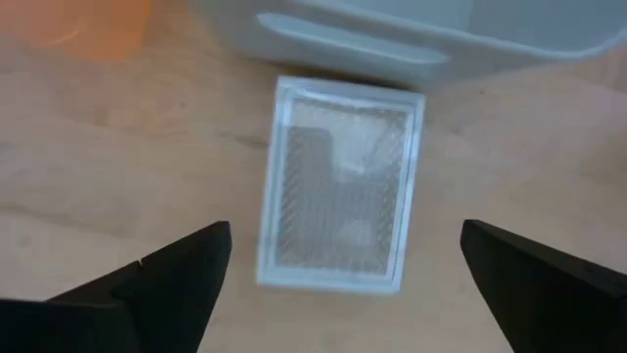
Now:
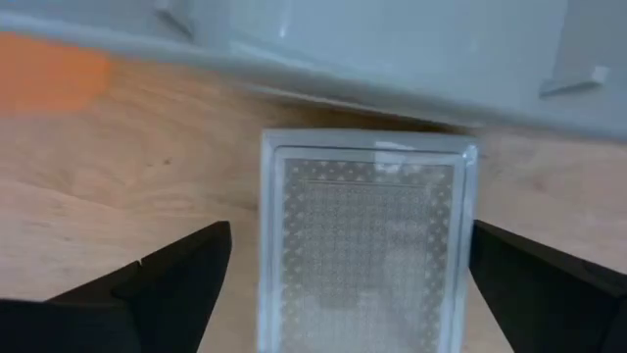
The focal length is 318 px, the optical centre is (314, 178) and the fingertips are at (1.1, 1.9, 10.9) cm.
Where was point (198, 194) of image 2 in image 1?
[207, 131]
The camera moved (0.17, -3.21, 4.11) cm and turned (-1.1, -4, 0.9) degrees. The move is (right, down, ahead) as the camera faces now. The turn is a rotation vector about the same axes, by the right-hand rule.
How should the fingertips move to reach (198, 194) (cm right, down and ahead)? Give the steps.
In image 1: (207, 131)
Lens distortion: small
Without the rotation = (207, 131) rotated by (1.1, 4, -0.9) degrees = (230, 127)
Shift in y = 127 - 194 = -67 px
Pixels from centre = 127 - 178 = -51 px
Depth = (focal length · move down - pixels from centre · move ahead) / shift = (318 · (-3.21) - (-51) · 4.11) / (-67) = (-1020.78 - (-209.61)) / (-67) = -811.17 / (-67) = 12.1 cm
Right of the camera = (x - centre x) · depth / focal length = (198 - 314) · 12.1 / 318 = -4.4 cm
Down from the camera = (y - centre y) · depth / focal length = (194 - 178) · 12.1 / 318 = 0.6 cm
From the fingertips = (right, down, depth) - fingertips = (-4.4, 0.6, 12.1) - (1.1, 1.9, 10.9) = (-5.5, -1.3, 1.2) cm
Between the fingers? no
